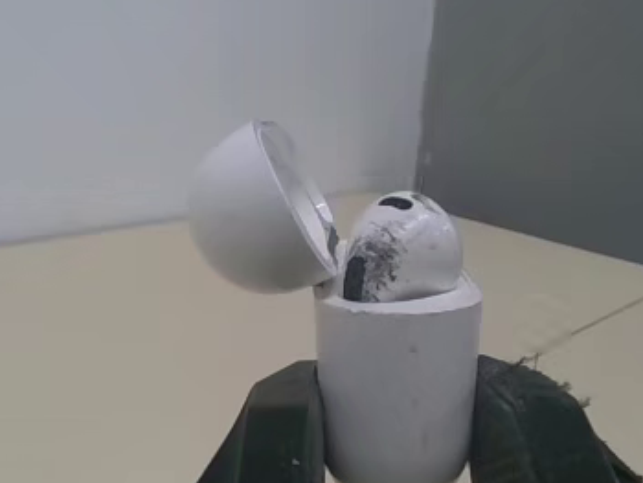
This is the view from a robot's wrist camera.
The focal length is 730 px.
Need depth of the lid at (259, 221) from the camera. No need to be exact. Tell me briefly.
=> The lid at (259, 221) sits 8 centimeters from the camera.
